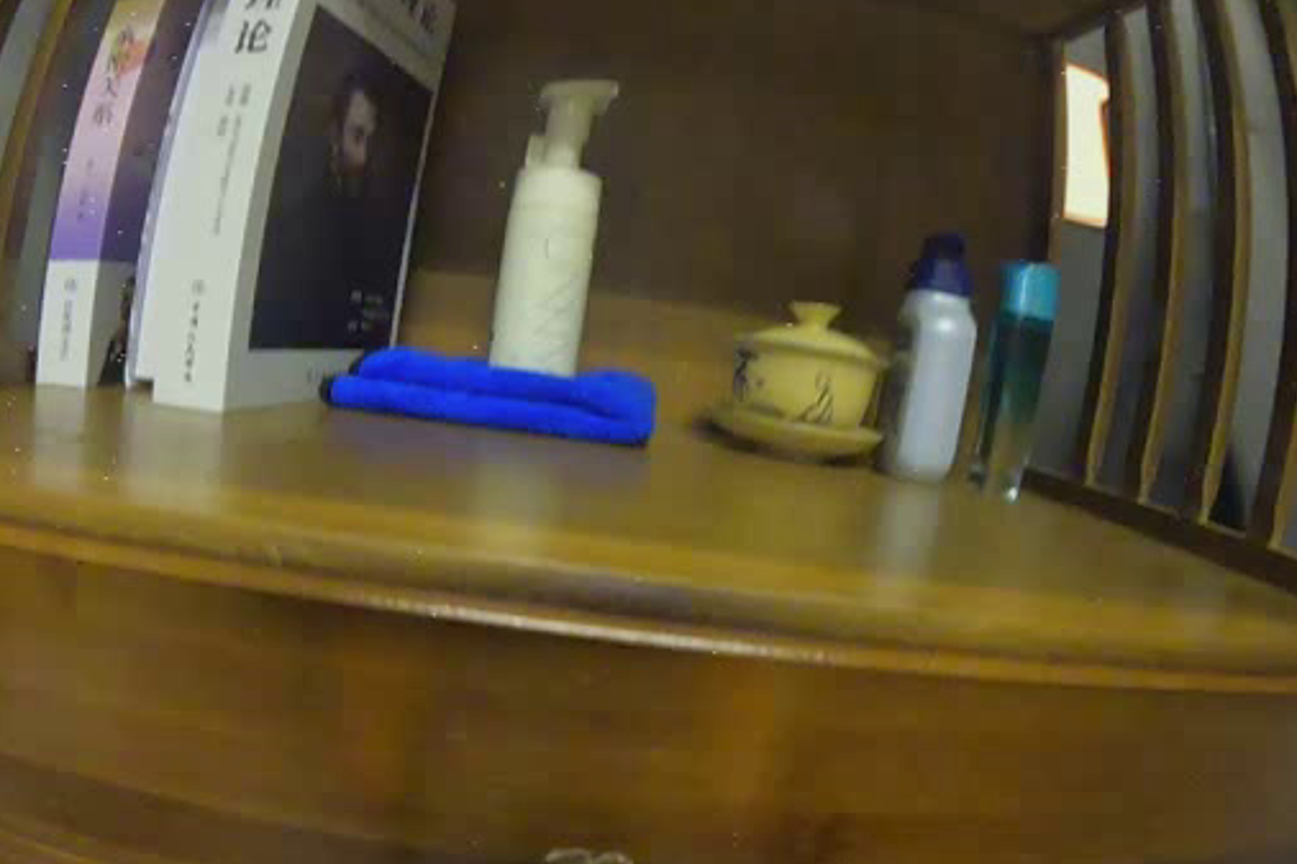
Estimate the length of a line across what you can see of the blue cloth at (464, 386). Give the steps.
Actual size ≈ 12.8 cm
Edges: (349, 371), (653, 412)
Apparent size = √((653 − 349)² + (412 − 371)²) = 307 px
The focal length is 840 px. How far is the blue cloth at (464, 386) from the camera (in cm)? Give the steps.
Depth = focal length × actual size / apparent size = 840 × 12.8 / 307 = 35.0 cm
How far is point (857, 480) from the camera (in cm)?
33.3
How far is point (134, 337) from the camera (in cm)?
31.4
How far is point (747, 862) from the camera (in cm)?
15.0
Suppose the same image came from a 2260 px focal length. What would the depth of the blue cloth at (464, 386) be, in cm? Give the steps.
Depth = focal length × actual size / apparent size = 2260 × 12.8 / 307 = 94.2 cm
